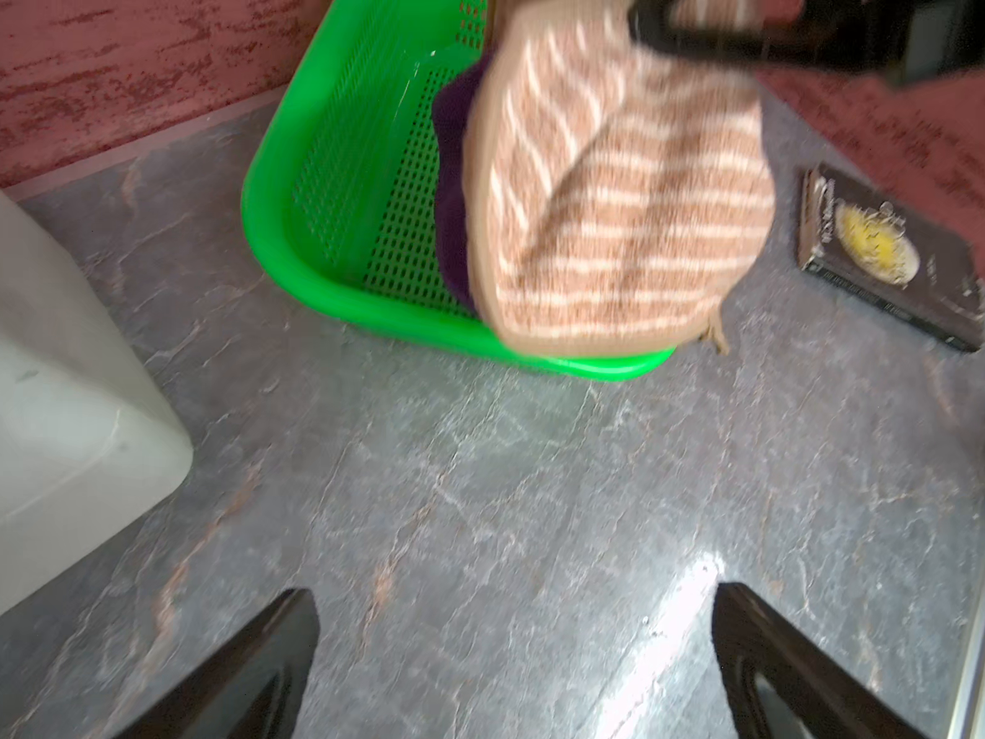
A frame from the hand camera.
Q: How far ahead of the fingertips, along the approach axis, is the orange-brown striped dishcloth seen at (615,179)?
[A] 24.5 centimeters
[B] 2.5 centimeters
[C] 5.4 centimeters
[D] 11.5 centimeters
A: [D] 11.5 centimeters
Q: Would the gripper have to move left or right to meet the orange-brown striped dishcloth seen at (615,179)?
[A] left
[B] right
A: [B] right
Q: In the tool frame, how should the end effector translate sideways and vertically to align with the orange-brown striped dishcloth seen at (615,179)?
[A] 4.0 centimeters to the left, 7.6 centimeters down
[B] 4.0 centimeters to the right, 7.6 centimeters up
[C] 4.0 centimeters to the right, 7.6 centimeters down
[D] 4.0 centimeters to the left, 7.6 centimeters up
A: [B] 4.0 centimeters to the right, 7.6 centimeters up
